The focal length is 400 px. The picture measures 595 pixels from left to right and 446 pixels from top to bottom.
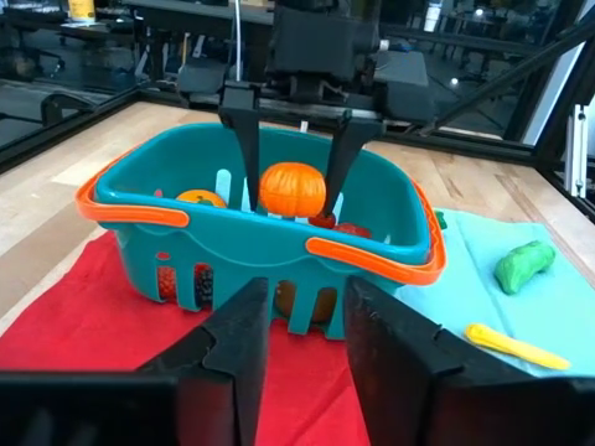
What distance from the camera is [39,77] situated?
3.414 metres

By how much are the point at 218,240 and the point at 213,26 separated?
95.3 centimetres

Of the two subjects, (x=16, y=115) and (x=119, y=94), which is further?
(x=16, y=115)

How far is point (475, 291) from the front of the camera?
0.374 meters

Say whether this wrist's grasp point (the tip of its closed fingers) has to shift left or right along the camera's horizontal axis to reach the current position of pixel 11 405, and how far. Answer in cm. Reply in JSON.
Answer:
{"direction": "left", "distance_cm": 2.8}

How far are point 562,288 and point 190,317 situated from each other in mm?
352

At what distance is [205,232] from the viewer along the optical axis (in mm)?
228

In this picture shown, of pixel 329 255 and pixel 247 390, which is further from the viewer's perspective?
pixel 329 255

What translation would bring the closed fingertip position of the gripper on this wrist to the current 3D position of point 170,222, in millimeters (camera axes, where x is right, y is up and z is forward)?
(-76, 21, 116)

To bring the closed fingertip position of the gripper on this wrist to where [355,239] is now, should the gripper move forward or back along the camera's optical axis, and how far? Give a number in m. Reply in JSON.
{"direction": "forward", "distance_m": 0.116}

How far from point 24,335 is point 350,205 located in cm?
27.2

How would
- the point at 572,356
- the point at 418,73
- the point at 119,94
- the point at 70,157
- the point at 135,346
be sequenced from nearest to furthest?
the point at 135,346 → the point at 572,356 → the point at 70,157 → the point at 119,94 → the point at 418,73

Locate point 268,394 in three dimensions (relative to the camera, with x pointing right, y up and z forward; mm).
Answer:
(-18, -105, 242)

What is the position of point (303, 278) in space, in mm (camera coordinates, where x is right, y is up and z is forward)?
(3, -33, 244)

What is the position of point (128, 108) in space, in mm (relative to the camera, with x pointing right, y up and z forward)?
(-300, 203, 691)

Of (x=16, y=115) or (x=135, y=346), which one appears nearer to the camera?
(x=135, y=346)

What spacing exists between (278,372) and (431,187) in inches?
15.99

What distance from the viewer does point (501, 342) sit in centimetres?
30.5

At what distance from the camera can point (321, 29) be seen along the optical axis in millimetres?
244

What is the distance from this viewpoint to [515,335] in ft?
1.081

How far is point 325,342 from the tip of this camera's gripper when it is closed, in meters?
0.189

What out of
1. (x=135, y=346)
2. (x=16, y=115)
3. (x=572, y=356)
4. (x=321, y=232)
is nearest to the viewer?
(x=321, y=232)

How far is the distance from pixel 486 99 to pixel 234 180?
1.695 ft

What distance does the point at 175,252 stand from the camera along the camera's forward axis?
247 mm

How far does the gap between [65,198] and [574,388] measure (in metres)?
0.456

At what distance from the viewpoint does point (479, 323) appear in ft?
1.044

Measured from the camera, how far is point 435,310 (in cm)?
34.1
